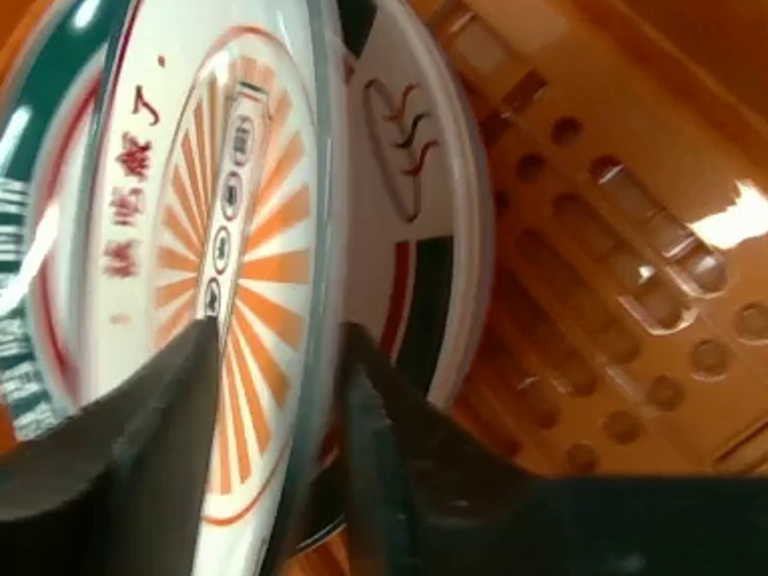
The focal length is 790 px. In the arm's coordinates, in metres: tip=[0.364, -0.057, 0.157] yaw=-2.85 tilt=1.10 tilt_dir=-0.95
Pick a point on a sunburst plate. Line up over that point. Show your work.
Sunburst plate: at (205, 163)
Spot straight below the gripper: (421, 345)
Gap right in the image: about -0.043 m
Gap up in the image: about 0.045 m
Image right, in the arm's axes = (cos(yaw), sin(yaw)) = (cos(-2.85), sin(-2.85)) = (-0.958, -0.287)
Image up, in the arm's axes = (-sin(yaw), cos(yaw)) = (0.287, -0.958)
Move = gap right * image right + gap up * image up = -0.043 * (-0.958, -0.287) + 0.045 * (0.287, -0.958) = (0.054, -0.031) m
New position = tip + move = (0.364, -0.057) + (0.054, -0.031) = (0.418, -0.088) m
Length of the move = sqrt(0.054^2 + (-0.031)^2) = 0.062 m
Lined up to begin with (within 0.02 m)? 0.062 >= 0.02, so no
